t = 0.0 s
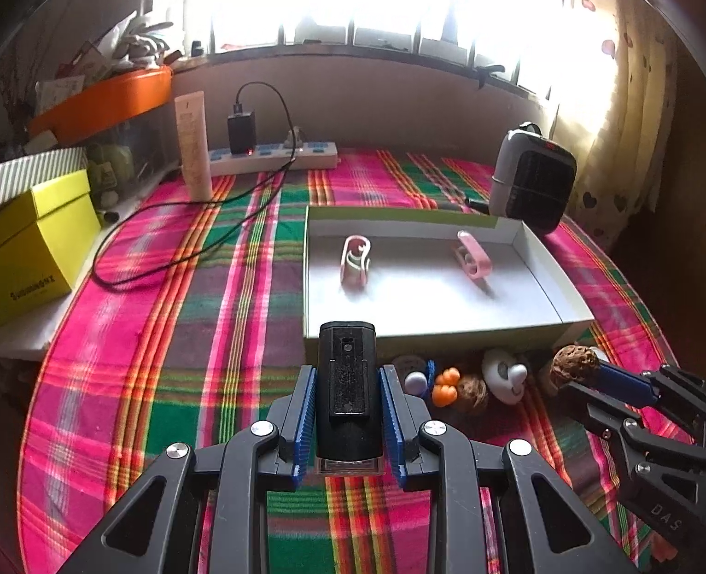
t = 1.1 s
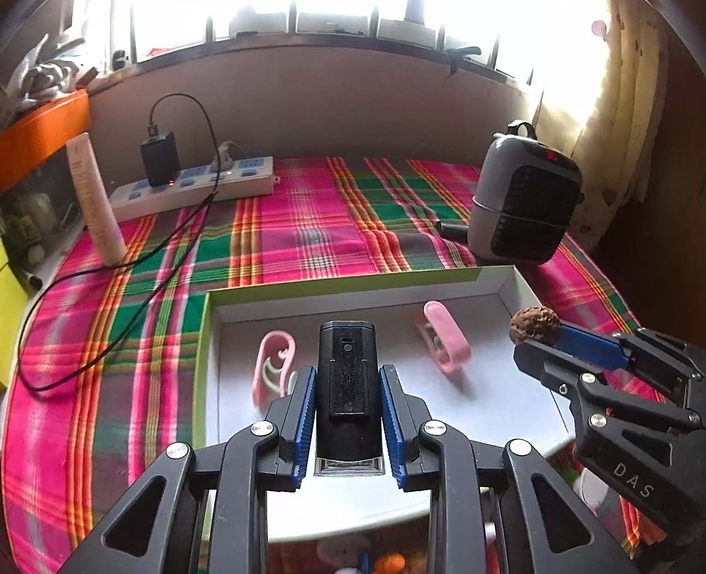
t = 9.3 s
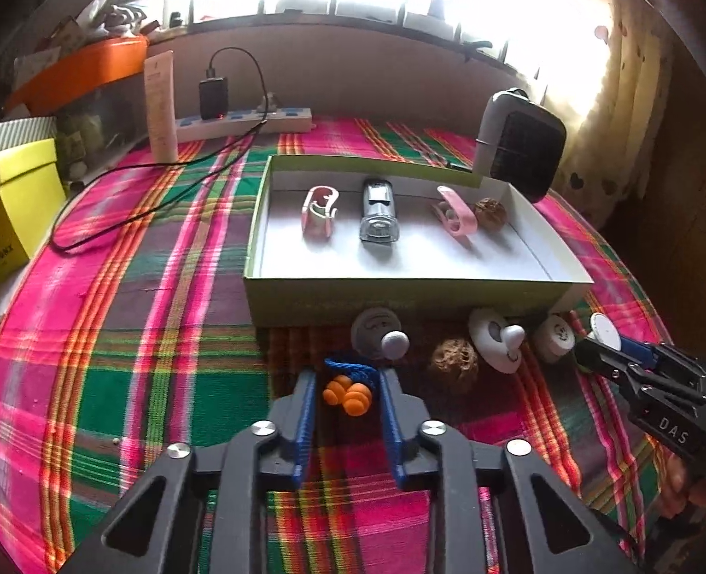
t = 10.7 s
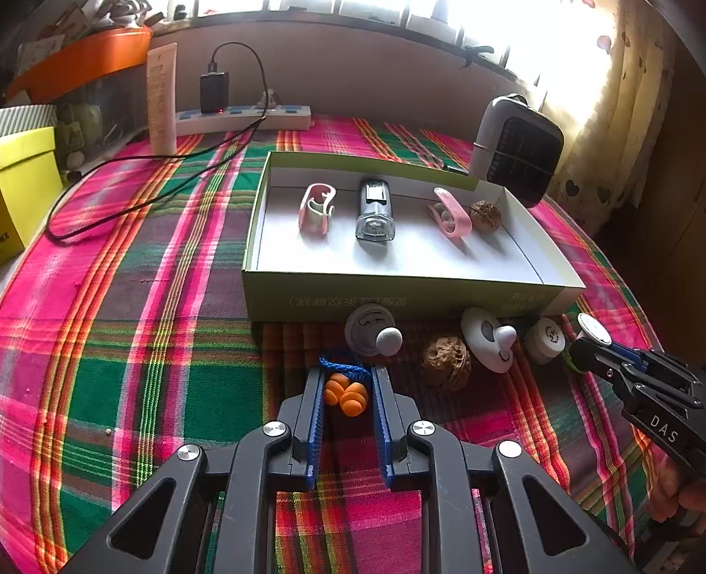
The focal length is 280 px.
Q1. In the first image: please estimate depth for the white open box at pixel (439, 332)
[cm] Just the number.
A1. 15.6

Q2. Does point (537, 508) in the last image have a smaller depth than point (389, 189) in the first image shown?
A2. Yep

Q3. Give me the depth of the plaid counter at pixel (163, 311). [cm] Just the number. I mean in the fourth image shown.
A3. 13.3

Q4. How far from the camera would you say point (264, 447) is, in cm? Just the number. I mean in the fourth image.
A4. 6.6

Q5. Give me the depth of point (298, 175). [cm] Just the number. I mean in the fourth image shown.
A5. 22.8

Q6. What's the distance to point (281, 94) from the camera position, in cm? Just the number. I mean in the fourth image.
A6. 45.2

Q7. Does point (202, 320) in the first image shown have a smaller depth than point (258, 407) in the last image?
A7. Nope

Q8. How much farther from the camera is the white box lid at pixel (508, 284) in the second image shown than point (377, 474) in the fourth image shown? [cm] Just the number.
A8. 12.2

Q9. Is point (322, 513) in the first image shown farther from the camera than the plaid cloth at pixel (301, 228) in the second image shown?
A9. Nope

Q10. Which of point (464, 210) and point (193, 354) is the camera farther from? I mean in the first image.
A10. point (464, 210)

